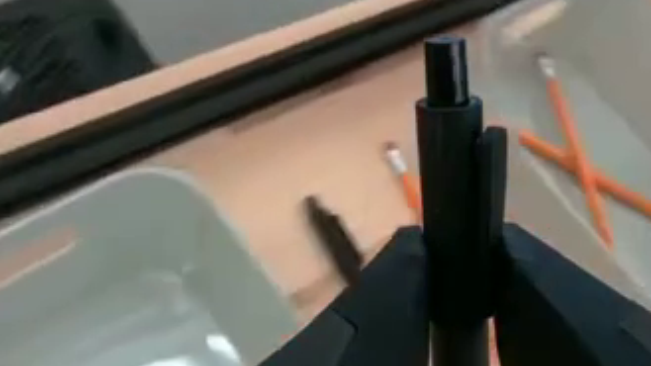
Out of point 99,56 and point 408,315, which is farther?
point 99,56

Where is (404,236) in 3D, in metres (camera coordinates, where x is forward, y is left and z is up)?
(0.102, -0.013, -0.008)

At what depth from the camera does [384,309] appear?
74 mm

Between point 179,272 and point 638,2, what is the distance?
292 mm

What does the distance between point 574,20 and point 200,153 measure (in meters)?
0.23

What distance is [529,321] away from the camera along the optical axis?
81 millimetres

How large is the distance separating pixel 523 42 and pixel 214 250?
0.22 meters

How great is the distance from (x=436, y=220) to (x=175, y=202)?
0.17 metres

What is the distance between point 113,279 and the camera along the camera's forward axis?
0.948 ft

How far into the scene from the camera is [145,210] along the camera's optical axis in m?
0.25

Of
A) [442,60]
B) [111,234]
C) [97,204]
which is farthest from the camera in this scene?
[111,234]

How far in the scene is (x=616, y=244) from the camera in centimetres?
35.6

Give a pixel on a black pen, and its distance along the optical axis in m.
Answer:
(446,204), 0.095 m

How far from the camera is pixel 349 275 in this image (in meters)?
0.31

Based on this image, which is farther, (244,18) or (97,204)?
(244,18)

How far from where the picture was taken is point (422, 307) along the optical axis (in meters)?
0.08

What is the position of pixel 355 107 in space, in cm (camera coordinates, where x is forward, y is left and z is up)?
(36.6, -1.8, 4.3)

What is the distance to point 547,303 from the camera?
0.244ft
